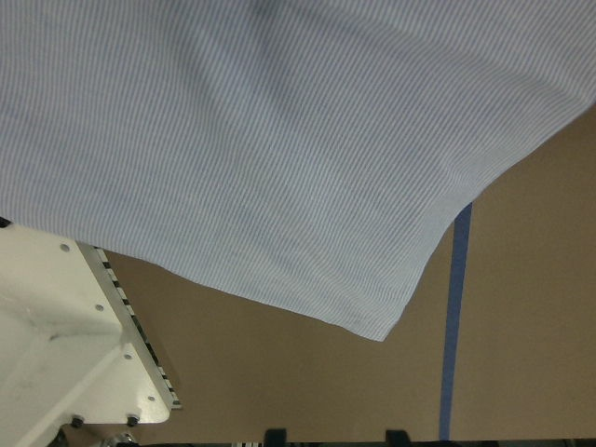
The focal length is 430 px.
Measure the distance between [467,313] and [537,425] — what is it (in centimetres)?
16.8

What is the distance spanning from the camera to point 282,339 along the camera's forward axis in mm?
356

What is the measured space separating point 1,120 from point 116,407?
29.7cm

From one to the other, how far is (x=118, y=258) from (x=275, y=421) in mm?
229

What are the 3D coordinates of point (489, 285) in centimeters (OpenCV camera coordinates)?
(13.8, 4.6, 31.2)

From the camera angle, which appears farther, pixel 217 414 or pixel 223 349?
pixel 217 414

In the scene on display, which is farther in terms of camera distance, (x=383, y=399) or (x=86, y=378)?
(x=383, y=399)

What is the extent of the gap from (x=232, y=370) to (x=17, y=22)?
0.30 m

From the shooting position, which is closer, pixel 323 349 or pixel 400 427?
pixel 323 349

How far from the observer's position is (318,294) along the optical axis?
290 millimetres

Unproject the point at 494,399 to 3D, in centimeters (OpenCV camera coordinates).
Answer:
(17.3, 15.8, 38.2)

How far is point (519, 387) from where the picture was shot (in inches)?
14.60

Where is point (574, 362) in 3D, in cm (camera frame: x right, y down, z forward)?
(22.4, 11.5, 34.9)

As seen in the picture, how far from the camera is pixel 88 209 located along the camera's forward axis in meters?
0.26

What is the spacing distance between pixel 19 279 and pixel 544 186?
37.9cm

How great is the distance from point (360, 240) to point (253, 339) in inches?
6.21

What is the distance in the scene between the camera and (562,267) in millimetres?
299

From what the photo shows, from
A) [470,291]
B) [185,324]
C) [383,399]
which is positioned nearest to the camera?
[470,291]

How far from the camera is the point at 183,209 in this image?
253 millimetres

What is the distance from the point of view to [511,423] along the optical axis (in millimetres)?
400

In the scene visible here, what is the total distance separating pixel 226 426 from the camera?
1.438 ft

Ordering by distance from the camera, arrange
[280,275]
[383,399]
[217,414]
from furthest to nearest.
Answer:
[217,414] → [383,399] → [280,275]

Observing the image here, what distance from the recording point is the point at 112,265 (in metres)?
0.33
